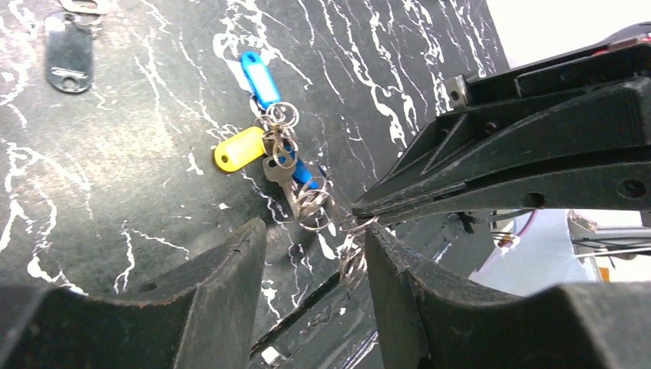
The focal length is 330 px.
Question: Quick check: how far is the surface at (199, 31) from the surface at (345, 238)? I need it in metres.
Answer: approximately 0.203 metres

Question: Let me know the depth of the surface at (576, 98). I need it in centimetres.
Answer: approximately 12.5 centimetres

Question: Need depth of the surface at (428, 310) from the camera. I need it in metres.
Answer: approximately 0.062 metres

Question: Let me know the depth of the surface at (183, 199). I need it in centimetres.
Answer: approximately 22.0 centimetres

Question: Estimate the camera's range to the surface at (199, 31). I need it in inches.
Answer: approximately 9.6 inches

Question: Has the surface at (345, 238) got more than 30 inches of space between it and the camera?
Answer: no

